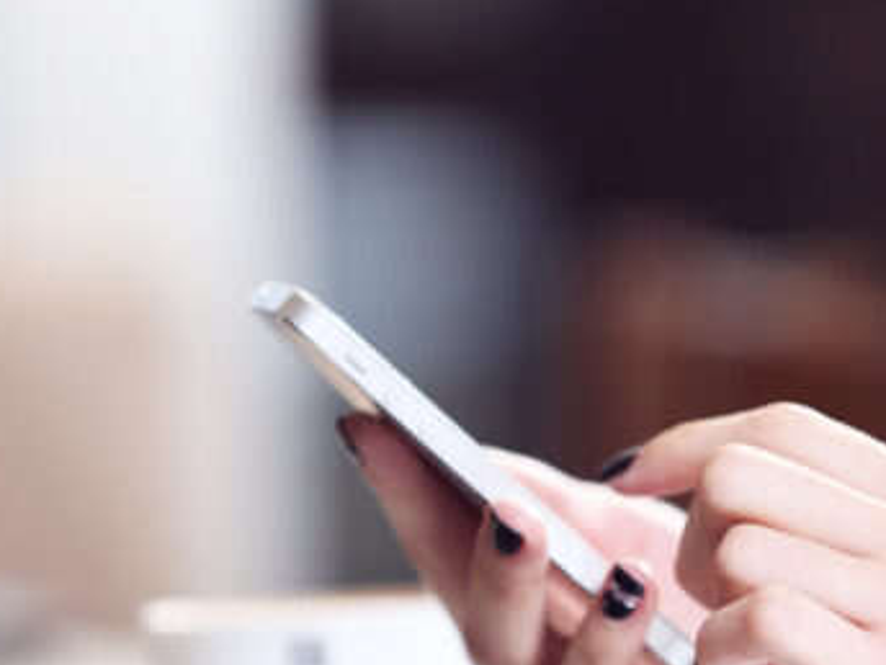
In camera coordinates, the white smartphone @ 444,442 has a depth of 86 cm.
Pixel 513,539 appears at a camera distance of 89 cm.
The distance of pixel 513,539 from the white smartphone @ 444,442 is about 3 cm.
